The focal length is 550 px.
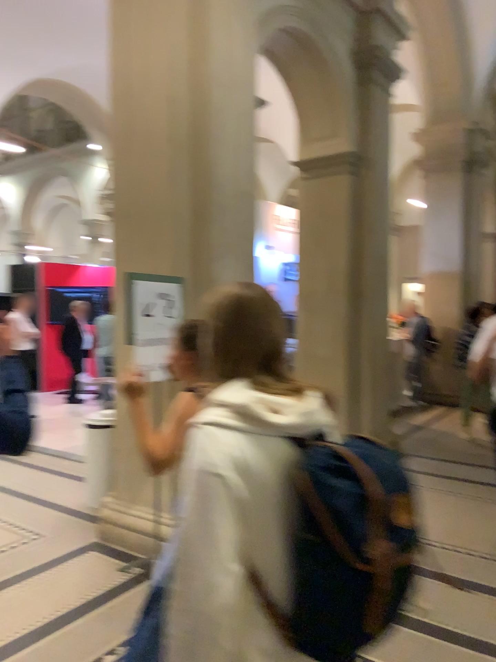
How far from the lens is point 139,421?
1940mm

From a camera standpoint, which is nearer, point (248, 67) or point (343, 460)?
point (343, 460)

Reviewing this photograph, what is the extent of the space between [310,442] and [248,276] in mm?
2886

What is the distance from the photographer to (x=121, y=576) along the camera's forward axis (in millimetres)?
3270

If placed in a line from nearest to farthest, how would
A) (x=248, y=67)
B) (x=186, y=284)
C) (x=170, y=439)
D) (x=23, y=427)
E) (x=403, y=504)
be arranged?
(x=403, y=504) → (x=23, y=427) → (x=170, y=439) → (x=186, y=284) → (x=248, y=67)

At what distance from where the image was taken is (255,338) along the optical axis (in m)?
1.16

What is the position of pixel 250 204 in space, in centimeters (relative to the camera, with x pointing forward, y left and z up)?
(394, -1, 89)

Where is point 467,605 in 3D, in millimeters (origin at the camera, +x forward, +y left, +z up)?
(2857, -1136, -1434)

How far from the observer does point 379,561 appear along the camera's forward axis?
3.18 ft

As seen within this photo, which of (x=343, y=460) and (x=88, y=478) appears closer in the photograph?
(x=343, y=460)

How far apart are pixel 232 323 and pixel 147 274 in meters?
2.22

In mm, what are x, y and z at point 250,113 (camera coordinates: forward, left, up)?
(3928, -11, 1537)

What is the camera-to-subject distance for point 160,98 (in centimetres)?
355

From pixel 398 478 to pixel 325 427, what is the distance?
162 mm

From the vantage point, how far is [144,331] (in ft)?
10.2

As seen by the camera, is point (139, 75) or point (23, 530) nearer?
point (139, 75)

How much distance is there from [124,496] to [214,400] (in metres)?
2.93

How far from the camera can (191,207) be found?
360cm

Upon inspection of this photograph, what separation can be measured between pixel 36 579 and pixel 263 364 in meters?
2.83

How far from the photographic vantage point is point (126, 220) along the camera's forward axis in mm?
3678

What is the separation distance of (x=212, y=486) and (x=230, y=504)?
0.05 m

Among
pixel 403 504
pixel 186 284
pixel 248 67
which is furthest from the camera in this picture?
pixel 248 67

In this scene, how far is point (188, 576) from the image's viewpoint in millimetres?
1011
